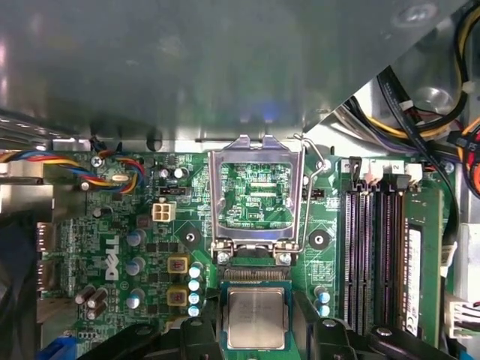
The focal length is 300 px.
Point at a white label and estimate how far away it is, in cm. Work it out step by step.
Pixel: (112, 260)
Edge pixels: (112, 238), (112, 280)
Size in the image = 280 − 238 = 42 px
Physical size ≈ 2.5 cm
Depth = focal length × physical size ÷ size in the image = 300 × 2.5 ÷ 42 = 17.9 cm
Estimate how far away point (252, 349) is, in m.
0.150
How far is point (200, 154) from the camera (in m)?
0.175
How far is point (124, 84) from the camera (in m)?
0.082
